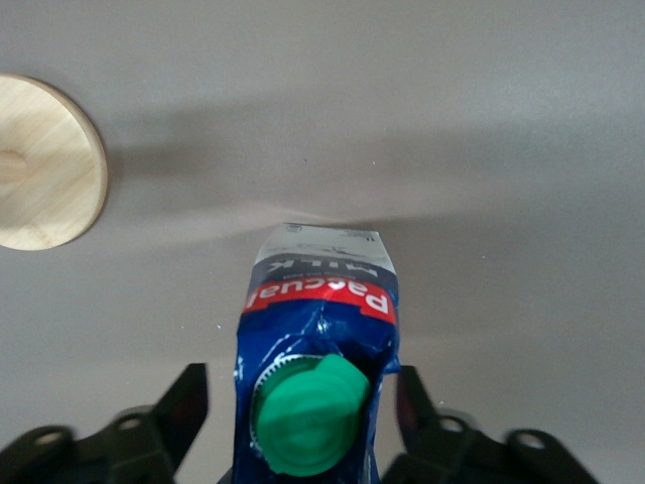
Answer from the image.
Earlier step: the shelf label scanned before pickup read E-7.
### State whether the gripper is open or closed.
The gripper is open.

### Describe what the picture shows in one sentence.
A blue carton with a green cap sits between two black gripper fingers on a grey surface, with part of a round wooden object at the left edge.

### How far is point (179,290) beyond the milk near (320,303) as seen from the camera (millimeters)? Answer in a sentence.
Measured from the camera, point (179,290) sits behind the milk near (320,303) by 184 mm.

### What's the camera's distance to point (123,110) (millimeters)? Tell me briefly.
Point (123,110) sits 276 mm from the camera.

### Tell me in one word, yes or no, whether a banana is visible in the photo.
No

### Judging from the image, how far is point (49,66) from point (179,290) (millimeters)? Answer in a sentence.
In the real scene, point (49,66) and point (179,290) are separated by 182 mm, point to point.

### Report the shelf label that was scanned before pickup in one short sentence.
The scanned shelf label was E-7.

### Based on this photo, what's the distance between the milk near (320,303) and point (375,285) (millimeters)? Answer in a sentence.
Going straight from the milk near (320,303) to point (375,285) covers 28 mm.

